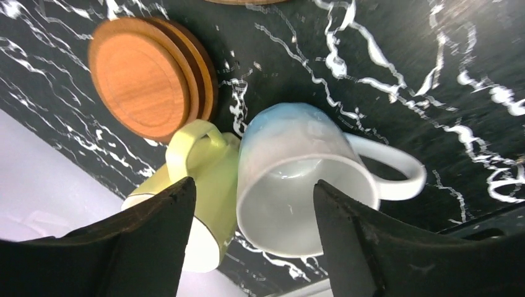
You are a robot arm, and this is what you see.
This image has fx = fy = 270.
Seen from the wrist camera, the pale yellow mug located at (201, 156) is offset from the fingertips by 4.0 centimeters to the left.
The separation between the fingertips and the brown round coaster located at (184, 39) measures 13.1 centimeters.
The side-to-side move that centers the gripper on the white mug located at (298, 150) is 2.6 centimeters to the right.
